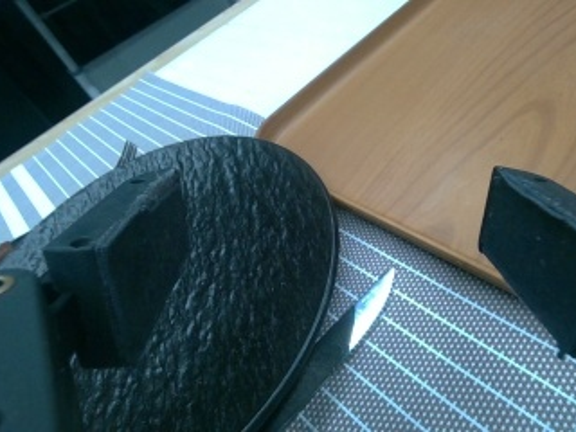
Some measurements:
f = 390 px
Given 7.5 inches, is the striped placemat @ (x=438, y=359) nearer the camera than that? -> Yes
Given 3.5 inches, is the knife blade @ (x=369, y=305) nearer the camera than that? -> No
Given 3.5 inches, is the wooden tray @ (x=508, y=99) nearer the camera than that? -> No
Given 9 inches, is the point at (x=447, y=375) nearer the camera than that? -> Yes
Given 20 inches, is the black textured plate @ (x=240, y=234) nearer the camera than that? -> Yes
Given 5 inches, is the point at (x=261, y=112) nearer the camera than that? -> No
